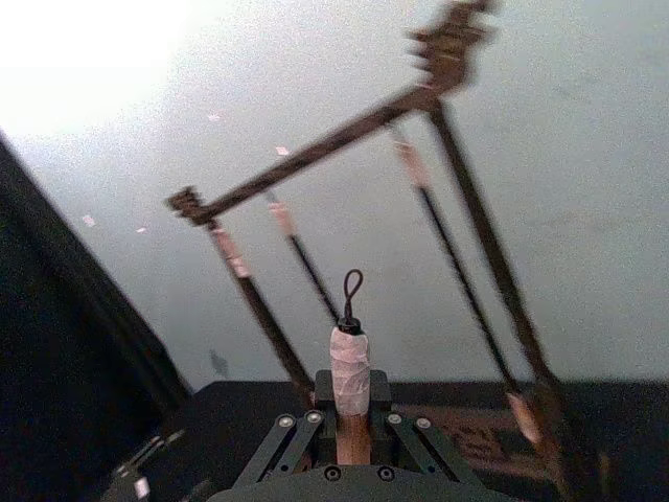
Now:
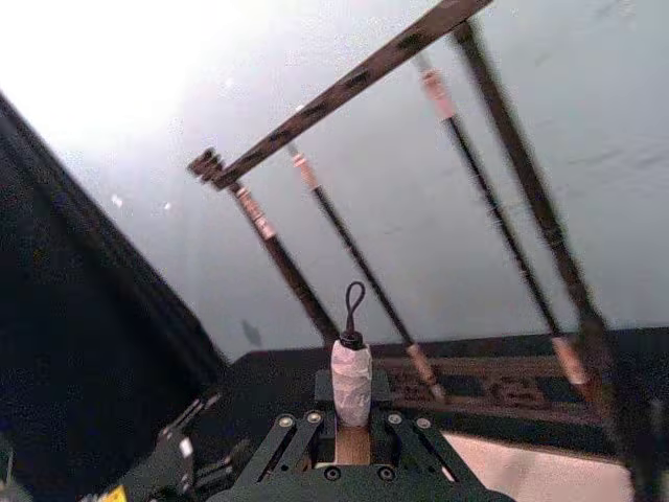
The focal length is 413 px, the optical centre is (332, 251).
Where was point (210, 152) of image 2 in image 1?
[190, 189]
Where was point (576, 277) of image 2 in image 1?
[532, 338]
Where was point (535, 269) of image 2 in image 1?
[498, 320]
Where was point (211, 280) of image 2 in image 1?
[181, 309]
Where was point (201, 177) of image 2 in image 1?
[179, 212]
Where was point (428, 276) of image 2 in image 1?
[396, 320]
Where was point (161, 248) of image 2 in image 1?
[131, 272]
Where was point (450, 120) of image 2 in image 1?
[420, 189]
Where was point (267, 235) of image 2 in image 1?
[240, 274]
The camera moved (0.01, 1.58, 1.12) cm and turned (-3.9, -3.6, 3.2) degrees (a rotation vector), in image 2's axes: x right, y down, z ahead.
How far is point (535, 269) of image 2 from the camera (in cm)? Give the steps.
In image 1: (498, 320)
Lens distortion: small
With the camera's turn undone = (498, 320) rotated by (3.9, 3.6, -3.2) degrees = (530, 283)
Shift in y = 283 - 269 = 14 px
Pixels from centre = 283 - 251 = 32 px
Depth = (focal length × move down - pixels from centre × move ahead) / shift = (413 × 1.58 - 32 × 1.12) / 14 = (652.54 - 35.84) / 14 = 616.7 / 14 = 44.1 cm
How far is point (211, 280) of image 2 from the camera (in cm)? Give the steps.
In image 1: (181, 309)
Lens distortion: small
With the camera's turn undone = (181, 309) rotated by (3.9, 3.6, -3.2) degrees = (213, 287)
Shift in y = 287 - 280 = 7 px, too small to triangulate
Depth ≈ 87.6 cm
